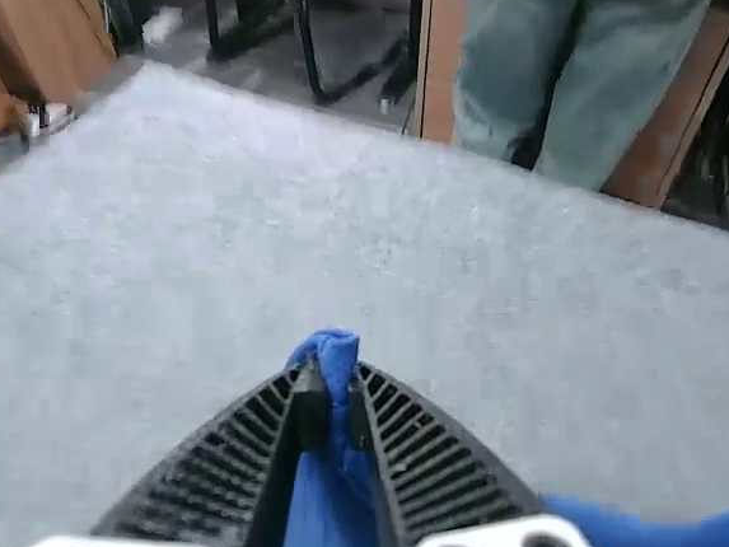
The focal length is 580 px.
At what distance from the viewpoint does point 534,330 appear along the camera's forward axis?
1.273 ft

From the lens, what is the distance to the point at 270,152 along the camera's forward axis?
1.772 ft

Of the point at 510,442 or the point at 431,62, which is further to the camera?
the point at 431,62

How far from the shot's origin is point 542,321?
394mm

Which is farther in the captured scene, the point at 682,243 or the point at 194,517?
the point at 682,243

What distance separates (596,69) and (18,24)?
1.167 meters

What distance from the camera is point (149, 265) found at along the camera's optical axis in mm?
434

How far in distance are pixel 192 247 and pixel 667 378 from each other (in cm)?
34.3

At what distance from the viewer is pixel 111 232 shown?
46.0cm

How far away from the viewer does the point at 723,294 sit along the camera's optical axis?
411mm

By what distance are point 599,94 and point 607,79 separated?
0.028m

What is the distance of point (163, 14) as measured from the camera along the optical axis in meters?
2.233

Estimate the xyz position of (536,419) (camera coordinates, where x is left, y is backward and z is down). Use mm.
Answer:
(-101, -341, 85)

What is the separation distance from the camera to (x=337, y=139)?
553mm

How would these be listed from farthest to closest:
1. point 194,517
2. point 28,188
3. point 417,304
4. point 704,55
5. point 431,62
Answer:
point 431,62 > point 704,55 > point 28,188 > point 417,304 > point 194,517

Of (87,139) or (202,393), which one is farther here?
(87,139)

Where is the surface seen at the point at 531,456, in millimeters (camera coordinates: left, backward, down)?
(-93, -324, 102)

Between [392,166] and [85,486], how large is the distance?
34.6 centimetres

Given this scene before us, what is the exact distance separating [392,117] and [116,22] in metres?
0.999

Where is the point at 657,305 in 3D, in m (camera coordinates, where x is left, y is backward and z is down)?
(-0.202, -0.403, 0.022)

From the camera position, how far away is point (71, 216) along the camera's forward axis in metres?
0.473

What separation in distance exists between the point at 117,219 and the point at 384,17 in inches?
76.63

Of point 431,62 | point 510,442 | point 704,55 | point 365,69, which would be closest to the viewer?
point 510,442
